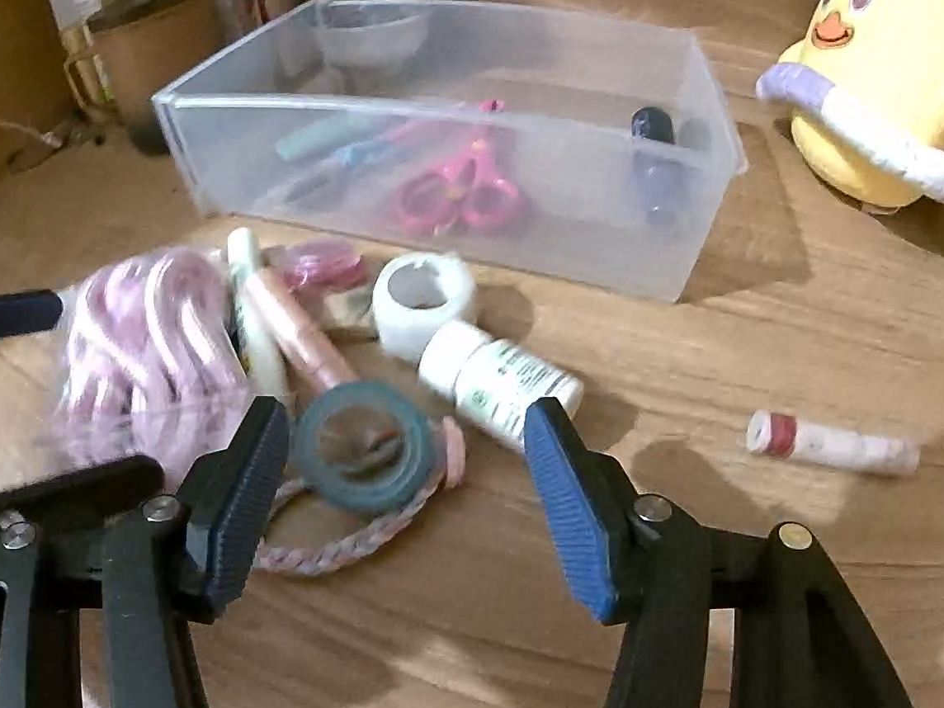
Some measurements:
If a person looks straight into the lens, is the small round teal tape roll near [337, 486] on their right side relative to the white pill bottle near [493, 378]? -> yes
Which of the small round teal tape roll near [337, 486] or the white pill bottle near [493, 378] sits with a smaller gap to the image's lower border? -> the small round teal tape roll
If a printer prints this photo starting from its bottom edge, which of the white pill bottle near [493, 378] or the small round teal tape roll near [337, 486] gets printed first? -> the small round teal tape roll
Switching this landscape shot to portrait by rotating it 90 degrees to the right, is the small round teal tape roll near [337, 486] above or below the white pill bottle near [493, 378]? -> above
